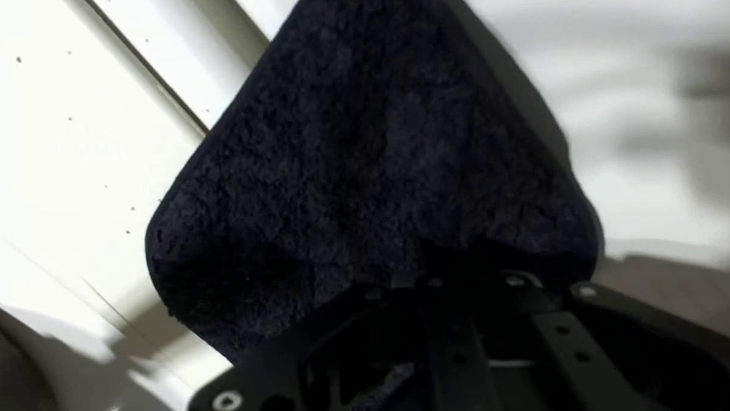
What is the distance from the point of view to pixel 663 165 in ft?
0.491

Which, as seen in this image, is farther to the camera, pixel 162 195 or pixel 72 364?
pixel 72 364

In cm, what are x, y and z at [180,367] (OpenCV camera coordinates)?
(-9.8, 8.7, 23.7)

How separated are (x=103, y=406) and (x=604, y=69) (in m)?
0.315

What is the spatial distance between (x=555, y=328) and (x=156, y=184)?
0.158m

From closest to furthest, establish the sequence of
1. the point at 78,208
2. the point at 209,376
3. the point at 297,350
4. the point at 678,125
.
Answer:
1. the point at 297,350
2. the point at 678,125
3. the point at 78,208
4. the point at 209,376

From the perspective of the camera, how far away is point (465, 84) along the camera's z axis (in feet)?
0.458

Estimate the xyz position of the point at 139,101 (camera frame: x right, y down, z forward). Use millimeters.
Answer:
(-85, -39, 169)

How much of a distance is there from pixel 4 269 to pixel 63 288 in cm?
3.2

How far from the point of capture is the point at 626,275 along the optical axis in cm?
17.0

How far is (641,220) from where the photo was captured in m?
0.160

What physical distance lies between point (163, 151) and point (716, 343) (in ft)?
0.605

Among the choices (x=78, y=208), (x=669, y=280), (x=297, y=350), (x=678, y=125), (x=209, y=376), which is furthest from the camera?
(x=209, y=376)

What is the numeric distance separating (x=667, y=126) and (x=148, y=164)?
190mm

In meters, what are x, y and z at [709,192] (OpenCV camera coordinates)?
(0.118, -0.004, 0.150)

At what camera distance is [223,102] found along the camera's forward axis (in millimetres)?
167

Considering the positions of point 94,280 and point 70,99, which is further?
point 94,280

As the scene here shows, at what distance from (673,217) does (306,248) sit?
133 mm

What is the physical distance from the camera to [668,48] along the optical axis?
0.134 metres

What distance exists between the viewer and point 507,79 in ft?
0.483

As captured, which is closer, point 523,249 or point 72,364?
point 523,249

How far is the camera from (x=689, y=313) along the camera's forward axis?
17.3 cm

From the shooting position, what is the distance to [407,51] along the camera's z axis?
0.139 meters
